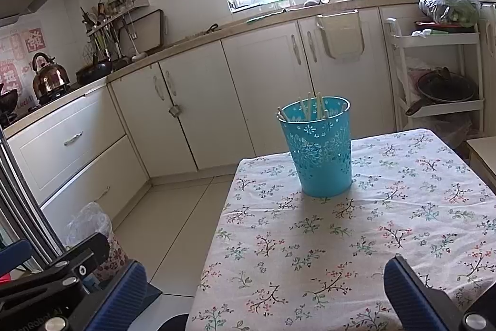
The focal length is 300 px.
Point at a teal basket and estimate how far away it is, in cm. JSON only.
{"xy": [319, 144], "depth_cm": 48.2}
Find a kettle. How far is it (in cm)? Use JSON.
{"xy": [52, 81], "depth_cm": 129.1}
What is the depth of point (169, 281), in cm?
106.6
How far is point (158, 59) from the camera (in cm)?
136.9
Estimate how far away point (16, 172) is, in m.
0.63
